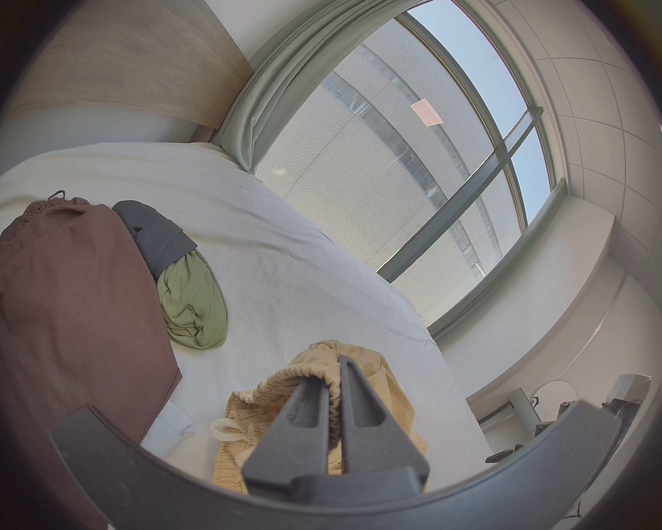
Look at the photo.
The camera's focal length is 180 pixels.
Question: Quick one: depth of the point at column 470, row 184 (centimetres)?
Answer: 117.9 cm.

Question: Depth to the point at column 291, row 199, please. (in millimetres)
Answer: 1155 mm.

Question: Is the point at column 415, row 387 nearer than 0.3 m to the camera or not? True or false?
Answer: False.

